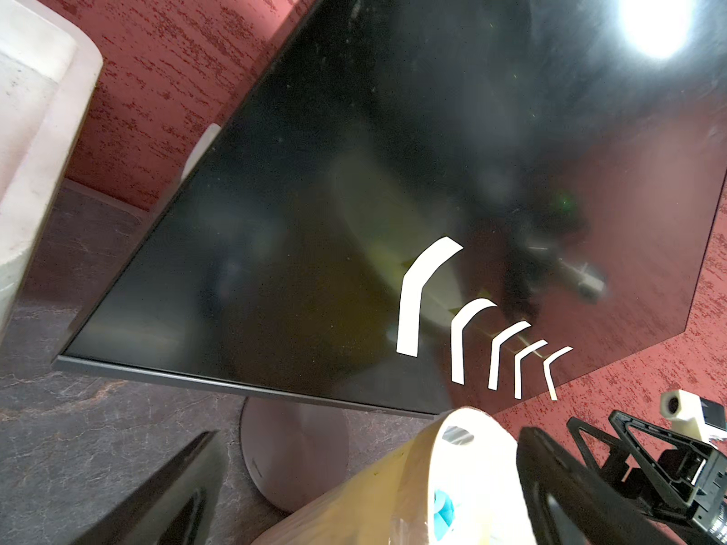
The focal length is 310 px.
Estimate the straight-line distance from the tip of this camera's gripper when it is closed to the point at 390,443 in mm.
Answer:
602

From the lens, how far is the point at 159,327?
176 millimetres

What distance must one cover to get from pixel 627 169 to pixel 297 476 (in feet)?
1.614

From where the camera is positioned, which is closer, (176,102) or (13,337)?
(13,337)

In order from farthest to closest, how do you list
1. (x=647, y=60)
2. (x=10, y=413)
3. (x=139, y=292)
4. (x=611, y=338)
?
(x=611, y=338) > (x=10, y=413) > (x=139, y=292) > (x=647, y=60)

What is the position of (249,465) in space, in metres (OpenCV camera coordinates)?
(-0.148, 0.235, 0.405)

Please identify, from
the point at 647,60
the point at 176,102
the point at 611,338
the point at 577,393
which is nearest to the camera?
the point at 647,60

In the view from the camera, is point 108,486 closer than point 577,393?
Yes

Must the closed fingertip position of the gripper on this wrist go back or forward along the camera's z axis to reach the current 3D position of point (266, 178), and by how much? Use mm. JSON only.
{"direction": "forward", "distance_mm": 27}

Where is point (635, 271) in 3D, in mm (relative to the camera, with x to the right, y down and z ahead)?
(233, -1, 254)

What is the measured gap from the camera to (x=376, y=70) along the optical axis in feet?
0.335

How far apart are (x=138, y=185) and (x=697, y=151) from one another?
65.0 centimetres

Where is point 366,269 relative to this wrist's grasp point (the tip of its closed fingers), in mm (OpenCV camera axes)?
(-1, -52, 81)

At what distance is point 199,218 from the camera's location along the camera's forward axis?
129mm

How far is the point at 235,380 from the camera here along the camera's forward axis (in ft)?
0.792

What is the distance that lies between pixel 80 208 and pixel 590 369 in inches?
31.17

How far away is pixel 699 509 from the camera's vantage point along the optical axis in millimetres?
276

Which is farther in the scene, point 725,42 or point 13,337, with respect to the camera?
point 13,337

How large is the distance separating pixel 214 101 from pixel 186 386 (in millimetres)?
383

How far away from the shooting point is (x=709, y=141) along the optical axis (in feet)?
0.514

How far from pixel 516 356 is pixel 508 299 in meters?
0.137

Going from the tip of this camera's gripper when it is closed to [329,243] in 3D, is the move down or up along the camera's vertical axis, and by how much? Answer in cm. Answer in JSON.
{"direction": "up", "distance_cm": 6.3}

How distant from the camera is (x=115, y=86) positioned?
40.7 cm

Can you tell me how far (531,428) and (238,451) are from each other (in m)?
0.425

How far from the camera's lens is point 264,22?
39.0 centimetres

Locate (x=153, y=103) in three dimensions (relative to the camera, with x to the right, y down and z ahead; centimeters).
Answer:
(-29.0, -21.9, 43.0)

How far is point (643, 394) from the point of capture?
65.9 cm
